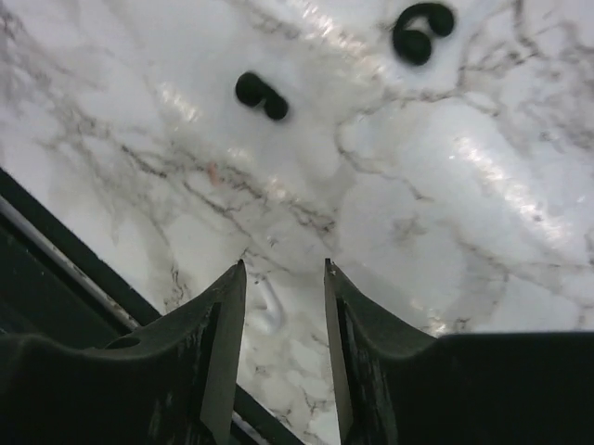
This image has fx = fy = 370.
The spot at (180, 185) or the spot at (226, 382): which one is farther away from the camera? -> The spot at (180, 185)
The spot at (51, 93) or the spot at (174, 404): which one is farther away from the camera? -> The spot at (51, 93)
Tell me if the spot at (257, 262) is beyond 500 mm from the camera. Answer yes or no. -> No
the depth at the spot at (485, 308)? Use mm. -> 187 mm
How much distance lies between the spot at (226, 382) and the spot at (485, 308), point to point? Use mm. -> 142 mm
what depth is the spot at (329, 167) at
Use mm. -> 184 mm
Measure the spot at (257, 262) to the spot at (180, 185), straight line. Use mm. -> 60 mm
